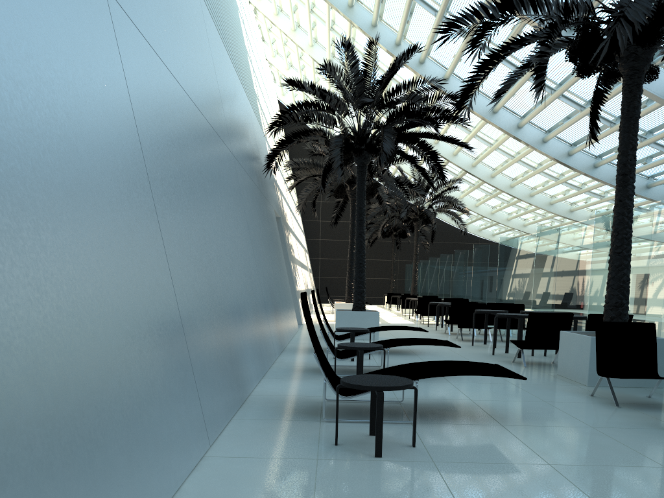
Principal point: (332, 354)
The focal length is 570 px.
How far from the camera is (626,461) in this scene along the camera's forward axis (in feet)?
13.5

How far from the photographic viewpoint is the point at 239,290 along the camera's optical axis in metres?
6.92

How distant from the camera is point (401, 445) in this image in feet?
14.4

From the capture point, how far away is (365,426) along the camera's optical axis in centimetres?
494

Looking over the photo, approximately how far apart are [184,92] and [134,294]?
3596mm

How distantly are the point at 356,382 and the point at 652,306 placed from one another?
685 cm

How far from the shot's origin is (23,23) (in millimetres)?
2514

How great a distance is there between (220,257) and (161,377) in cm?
289

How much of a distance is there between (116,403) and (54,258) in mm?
730

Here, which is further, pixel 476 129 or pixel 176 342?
pixel 476 129

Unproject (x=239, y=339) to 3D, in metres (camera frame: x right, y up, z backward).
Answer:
(-1.02, 0.16, -6.26)

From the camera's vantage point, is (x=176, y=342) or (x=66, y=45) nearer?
(x=66, y=45)

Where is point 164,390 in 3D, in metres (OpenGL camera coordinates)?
(-1.02, -0.22, -3.43)

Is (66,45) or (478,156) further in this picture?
(478,156)

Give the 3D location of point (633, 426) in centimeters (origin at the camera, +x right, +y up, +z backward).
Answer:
(276, -67, -518)

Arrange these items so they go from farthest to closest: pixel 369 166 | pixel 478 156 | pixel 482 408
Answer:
pixel 478 156
pixel 369 166
pixel 482 408

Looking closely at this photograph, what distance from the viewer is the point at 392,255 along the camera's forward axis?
34505 mm

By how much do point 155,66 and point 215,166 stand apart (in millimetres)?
2096

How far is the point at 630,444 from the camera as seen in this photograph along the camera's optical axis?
15.0 ft

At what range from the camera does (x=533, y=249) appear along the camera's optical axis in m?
14.2

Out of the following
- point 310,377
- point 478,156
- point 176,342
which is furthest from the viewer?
point 478,156

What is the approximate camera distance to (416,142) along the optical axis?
12715mm

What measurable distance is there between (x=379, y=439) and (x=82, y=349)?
87.5 inches
